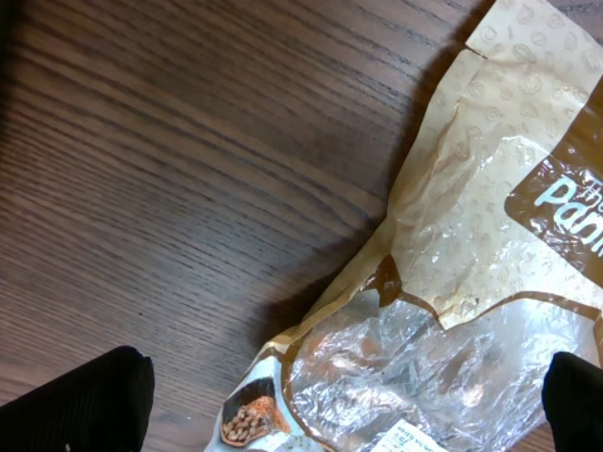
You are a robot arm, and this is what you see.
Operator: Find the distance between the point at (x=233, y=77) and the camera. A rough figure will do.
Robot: 155 mm, roughly.
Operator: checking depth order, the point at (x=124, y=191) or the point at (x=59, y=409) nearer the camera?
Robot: The closer one is the point at (x=59, y=409).
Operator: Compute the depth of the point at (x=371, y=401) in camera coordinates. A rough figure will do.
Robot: About 182 mm from the camera.
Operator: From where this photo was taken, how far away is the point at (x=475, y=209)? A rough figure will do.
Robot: 135 mm.
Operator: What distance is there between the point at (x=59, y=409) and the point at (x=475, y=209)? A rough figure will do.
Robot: Roughly 124 mm in a straight line.
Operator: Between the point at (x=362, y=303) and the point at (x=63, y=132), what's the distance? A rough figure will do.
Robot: My estimate is 137 mm.
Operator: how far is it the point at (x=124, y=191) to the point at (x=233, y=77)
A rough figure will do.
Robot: I get 67 mm.
